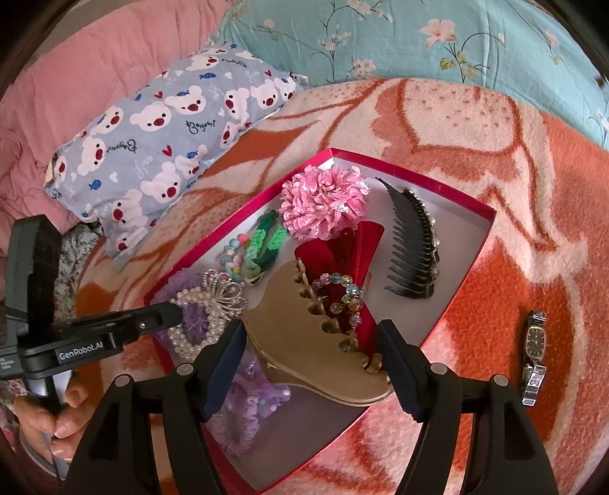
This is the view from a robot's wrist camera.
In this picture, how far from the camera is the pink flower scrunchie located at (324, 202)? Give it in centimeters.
20.2 cm
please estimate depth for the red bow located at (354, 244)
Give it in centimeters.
17.4 cm
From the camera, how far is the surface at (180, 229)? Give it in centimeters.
30.4 cm
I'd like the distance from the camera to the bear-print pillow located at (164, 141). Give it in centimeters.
29.2 cm
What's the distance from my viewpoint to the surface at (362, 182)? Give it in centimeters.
20.2 cm
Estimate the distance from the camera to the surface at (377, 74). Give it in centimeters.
32.6 cm
